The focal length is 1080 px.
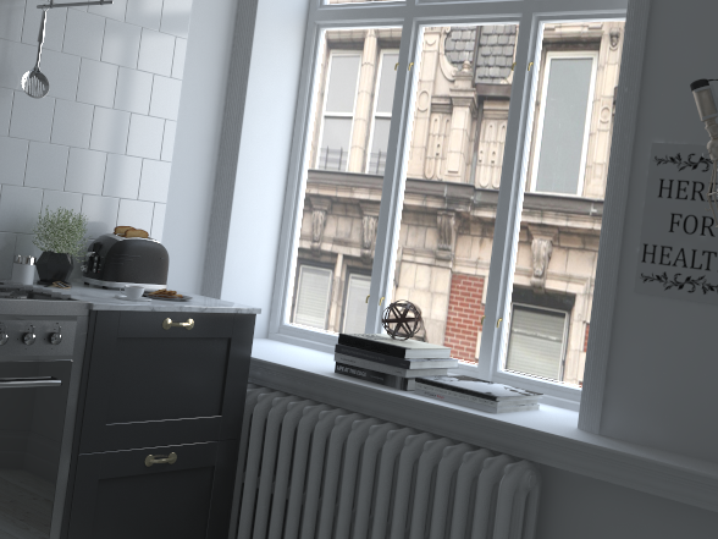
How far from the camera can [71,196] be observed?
159 inches

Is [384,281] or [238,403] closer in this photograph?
[238,403]

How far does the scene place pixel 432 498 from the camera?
353 centimetres

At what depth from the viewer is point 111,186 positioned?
4159 mm

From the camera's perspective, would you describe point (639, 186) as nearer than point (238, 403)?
Yes

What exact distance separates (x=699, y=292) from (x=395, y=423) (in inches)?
44.8

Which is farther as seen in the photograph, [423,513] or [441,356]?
[441,356]

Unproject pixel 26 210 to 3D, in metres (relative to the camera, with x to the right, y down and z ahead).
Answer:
(-1.19, -0.21, 3.90)

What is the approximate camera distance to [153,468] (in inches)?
146

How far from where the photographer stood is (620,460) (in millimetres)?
3118

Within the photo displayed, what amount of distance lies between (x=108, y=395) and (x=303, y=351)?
3.64ft

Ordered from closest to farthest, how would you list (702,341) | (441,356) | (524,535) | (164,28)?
(702,341), (524,535), (441,356), (164,28)

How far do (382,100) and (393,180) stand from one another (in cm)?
36

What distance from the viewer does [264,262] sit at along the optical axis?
4.69 meters

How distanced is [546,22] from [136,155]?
1.65 meters

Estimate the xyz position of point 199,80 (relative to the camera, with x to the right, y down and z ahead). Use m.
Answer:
(-0.65, -0.78, 4.41)

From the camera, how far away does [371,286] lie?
4.38 meters

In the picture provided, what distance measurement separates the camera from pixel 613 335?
3.32m

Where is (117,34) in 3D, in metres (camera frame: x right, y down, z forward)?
(-0.92, -0.89, 4.09)

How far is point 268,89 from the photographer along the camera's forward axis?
4577 millimetres

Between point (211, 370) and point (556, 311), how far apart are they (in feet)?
4.05

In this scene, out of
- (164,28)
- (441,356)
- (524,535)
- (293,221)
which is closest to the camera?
(524,535)

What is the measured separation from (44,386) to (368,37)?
2.03 meters
